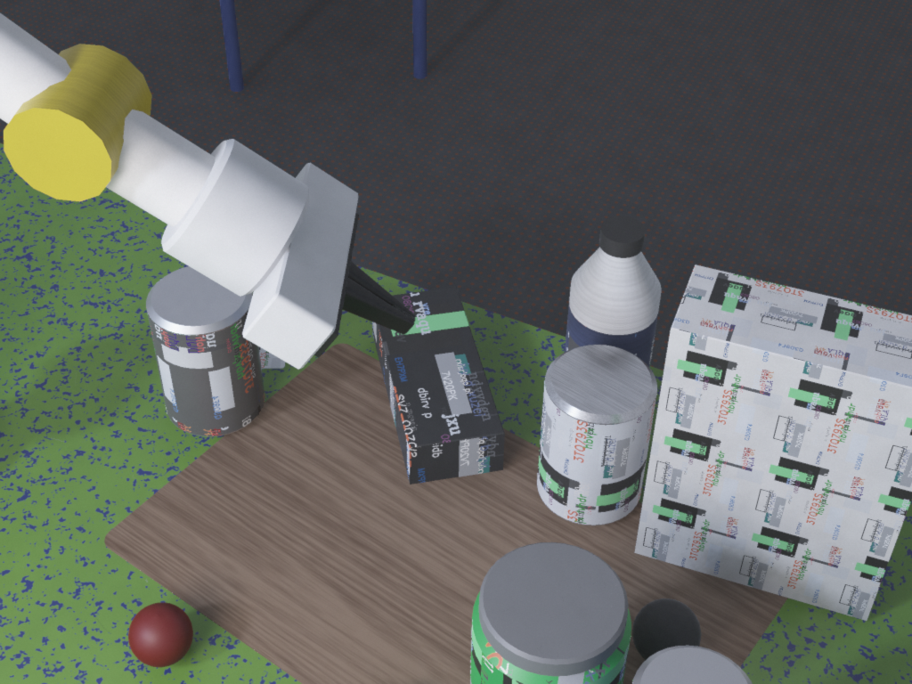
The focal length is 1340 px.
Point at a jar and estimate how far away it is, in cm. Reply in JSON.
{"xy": [550, 619], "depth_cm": 72.9}
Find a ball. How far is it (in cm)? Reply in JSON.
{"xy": [160, 634], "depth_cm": 82.2}
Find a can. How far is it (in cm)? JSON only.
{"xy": [595, 434], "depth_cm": 86.6}
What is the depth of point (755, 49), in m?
2.896
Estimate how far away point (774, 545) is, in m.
0.861
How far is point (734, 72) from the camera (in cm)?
282.6
